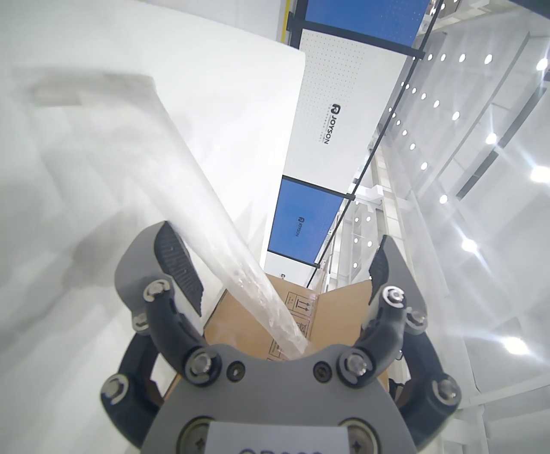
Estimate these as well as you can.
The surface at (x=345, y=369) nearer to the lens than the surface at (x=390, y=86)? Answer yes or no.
Yes.
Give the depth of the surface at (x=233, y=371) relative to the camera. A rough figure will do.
6 cm.
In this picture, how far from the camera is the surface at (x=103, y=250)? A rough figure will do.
11 cm.
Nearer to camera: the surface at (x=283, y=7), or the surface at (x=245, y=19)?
The surface at (x=245, y=19).
